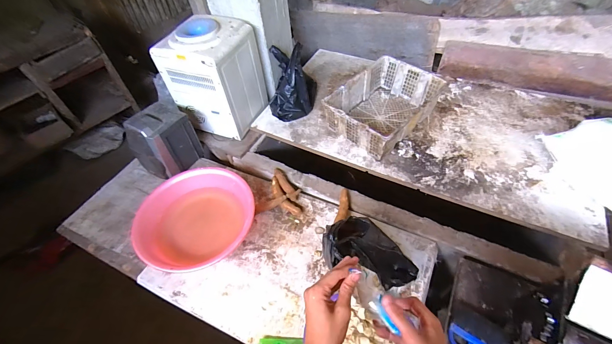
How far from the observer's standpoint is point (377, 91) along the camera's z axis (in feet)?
4.956

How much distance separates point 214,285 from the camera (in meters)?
0.968

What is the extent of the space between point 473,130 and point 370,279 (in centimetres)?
112.8

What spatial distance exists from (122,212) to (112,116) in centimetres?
154.8

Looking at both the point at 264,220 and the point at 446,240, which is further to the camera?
the point at 264,220

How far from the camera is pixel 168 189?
43.71 inches

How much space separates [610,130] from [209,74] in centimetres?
146.8

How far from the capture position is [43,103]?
201.7 centimetres

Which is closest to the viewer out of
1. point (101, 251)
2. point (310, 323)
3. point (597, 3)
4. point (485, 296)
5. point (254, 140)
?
point (310, 323)

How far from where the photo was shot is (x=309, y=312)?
16.27 inches

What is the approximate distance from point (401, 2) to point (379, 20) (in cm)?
102.2

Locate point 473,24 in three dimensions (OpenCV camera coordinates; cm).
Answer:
(79.5, -70.2, 136.2)

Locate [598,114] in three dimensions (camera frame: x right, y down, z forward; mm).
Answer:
(1310, -258, 1287)

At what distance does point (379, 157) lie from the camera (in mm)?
1200

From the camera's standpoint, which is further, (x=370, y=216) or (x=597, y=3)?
(x=597, y=3)

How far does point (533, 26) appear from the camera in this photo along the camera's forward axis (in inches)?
50.75

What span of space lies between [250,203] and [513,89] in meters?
1.430

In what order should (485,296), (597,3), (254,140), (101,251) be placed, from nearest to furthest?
(485,296), (101,251), (254,140), (597,3)

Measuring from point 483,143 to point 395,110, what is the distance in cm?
41.2

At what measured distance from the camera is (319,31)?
5.581ft

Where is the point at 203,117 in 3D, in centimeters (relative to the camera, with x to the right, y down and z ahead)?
(-47.9, -25.4, 134.5)

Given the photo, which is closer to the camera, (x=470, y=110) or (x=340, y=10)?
(x=470, y=110)

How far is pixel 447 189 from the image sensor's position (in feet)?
3.661
